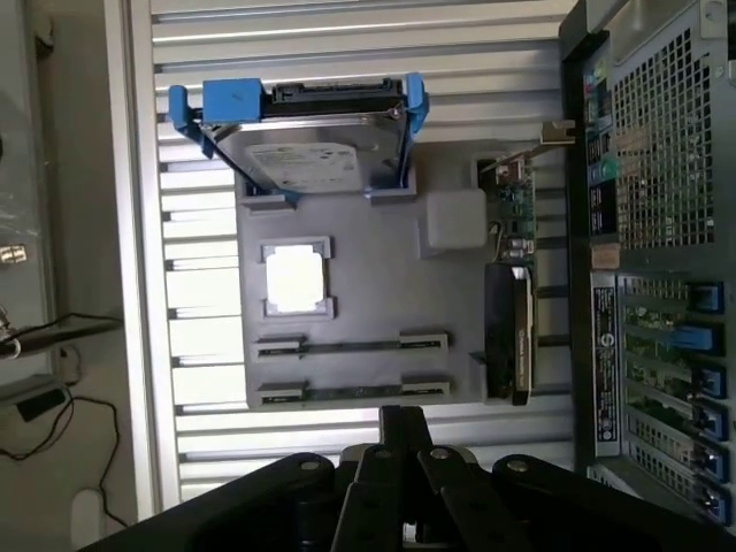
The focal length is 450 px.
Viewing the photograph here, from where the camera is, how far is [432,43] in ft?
1.186

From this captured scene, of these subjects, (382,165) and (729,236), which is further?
(382,165)

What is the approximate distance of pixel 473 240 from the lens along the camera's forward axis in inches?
8.66

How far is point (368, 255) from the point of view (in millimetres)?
357

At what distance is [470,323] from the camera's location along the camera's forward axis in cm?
35.5

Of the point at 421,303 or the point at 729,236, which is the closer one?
the point at 729,236

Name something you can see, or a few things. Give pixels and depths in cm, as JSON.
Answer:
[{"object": "expansion card", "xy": [512, 299], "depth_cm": 28.5}, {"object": "square processor chip", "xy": [296, 277], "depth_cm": 34.5}, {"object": "grey tray", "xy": [380, 289], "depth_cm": 35.7}, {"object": "hard drive", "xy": [312, 155], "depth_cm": 25.7}]

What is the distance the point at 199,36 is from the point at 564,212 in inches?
12.91

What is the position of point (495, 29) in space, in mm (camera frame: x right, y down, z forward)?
(102, -202, 359)

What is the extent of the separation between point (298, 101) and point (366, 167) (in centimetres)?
8.3

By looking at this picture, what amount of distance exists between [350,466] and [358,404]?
257mm

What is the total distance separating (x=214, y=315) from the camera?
0.368 metres

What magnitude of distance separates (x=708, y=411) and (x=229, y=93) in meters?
0.277

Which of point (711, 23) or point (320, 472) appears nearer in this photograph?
point (320, 472)

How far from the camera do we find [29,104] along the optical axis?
1.093m

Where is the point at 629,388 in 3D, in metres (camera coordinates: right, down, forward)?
(0.194, 0.079, 0.331)

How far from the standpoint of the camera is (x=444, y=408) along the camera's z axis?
0.363 m

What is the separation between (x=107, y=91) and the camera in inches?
47.08
